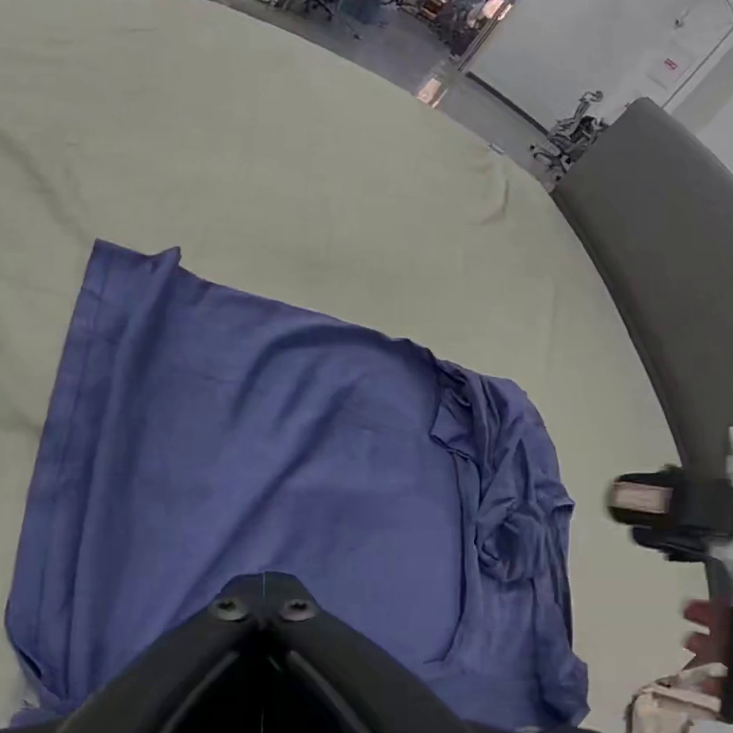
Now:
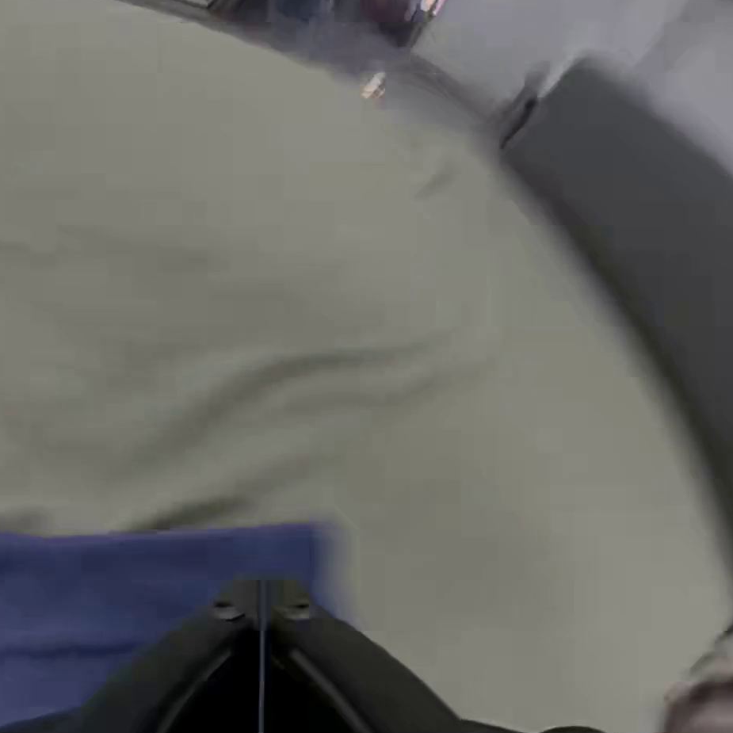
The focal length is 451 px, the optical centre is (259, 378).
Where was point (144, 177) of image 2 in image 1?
[263, 168]
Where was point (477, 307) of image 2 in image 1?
[528, 322]
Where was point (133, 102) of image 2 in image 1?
[243, 94]
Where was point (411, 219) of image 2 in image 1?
[477, 236]
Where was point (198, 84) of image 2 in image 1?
[294, 83]
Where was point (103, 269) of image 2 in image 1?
[240, 246]
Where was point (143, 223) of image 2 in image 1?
[268, 210]
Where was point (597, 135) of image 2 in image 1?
[644, 175]
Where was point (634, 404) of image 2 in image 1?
[649, 426]
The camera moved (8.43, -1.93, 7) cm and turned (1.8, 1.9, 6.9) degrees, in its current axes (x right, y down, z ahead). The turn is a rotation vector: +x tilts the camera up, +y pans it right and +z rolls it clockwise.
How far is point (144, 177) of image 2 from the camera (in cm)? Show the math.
In image 1: (263, 168)
Lens distortion: too large to triangulate
Depth ≈ 45.6 cm
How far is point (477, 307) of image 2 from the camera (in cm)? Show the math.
In image 1: (528, 322)
Lens distortion: too large to triangulate
Depth ≈ 53.4 cm
